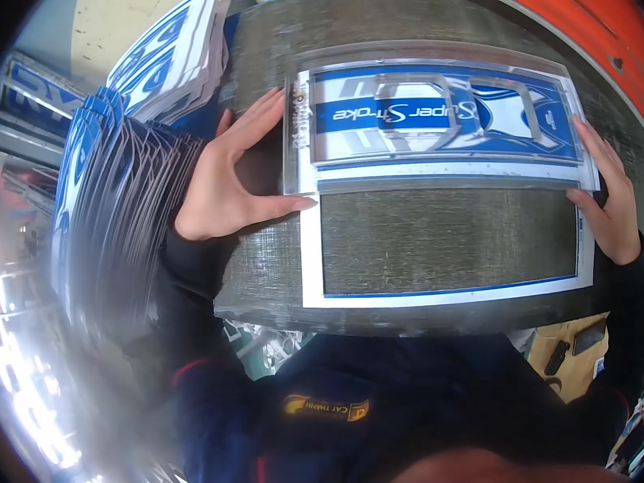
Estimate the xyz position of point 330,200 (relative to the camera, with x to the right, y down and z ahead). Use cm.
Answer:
(0.7, -3.7, 22.0)

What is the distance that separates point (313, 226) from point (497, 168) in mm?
168

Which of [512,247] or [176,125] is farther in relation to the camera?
[176,125]

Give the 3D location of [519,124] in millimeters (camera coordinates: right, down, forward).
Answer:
(191, -115, 164)

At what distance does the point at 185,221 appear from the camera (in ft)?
0.664

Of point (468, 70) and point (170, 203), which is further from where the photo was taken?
point (170, 203)

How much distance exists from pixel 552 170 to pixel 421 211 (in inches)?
5.40

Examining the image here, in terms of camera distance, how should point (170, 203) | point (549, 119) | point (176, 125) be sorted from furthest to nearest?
point (176, 125), point (170, 203), point (549, 119)

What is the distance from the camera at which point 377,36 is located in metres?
0.197

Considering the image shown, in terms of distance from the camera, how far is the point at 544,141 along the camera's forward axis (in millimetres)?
149

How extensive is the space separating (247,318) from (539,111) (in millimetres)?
379

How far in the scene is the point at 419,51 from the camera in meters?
0.174

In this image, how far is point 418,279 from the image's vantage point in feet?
0.667

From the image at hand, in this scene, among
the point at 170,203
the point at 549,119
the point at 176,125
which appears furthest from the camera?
the point at 176,125

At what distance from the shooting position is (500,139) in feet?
0.541

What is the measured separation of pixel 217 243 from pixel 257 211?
0.191 ft

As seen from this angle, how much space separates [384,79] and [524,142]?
147mm

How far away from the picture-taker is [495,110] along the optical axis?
16.9 centimetres

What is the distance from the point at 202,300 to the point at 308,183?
0.568 feet

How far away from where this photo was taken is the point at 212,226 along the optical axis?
203 mm

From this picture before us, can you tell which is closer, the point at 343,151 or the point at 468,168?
the point at 468,168

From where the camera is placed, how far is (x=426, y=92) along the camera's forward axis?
188mm

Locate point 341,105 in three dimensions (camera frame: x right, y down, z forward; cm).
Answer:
(1.6, -12.6, 20.4)
